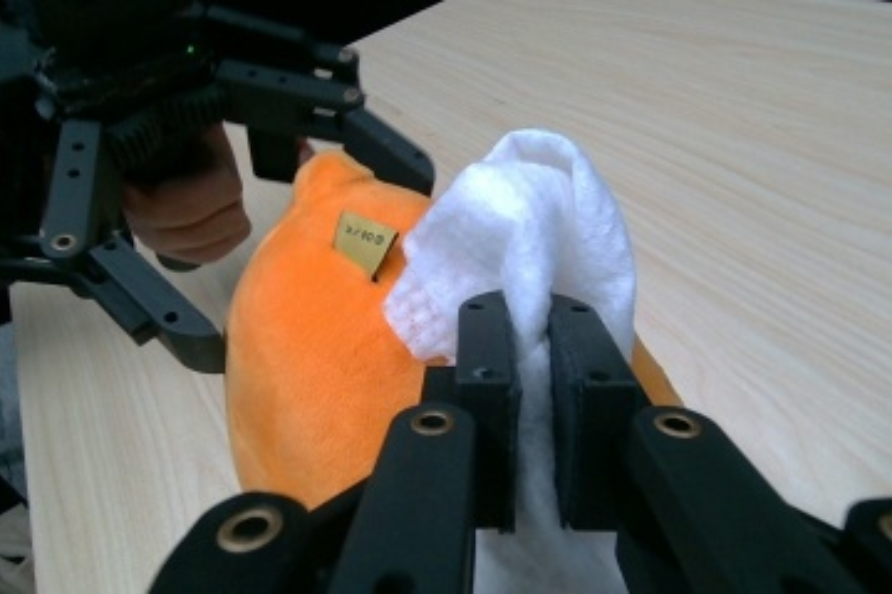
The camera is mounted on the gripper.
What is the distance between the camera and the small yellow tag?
4.9 inches or so.
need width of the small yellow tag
About 0.4 inches across.
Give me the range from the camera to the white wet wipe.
The depth is 3.9 inches.
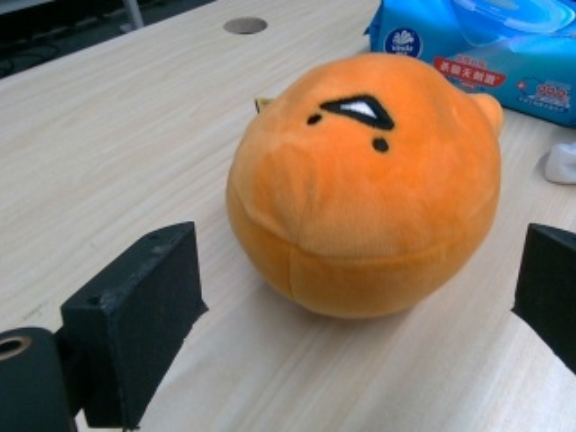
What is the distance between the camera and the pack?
12.0 inches or so.
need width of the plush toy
About 4.0 inches across.
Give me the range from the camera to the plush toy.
The depth is 5.0 inches.
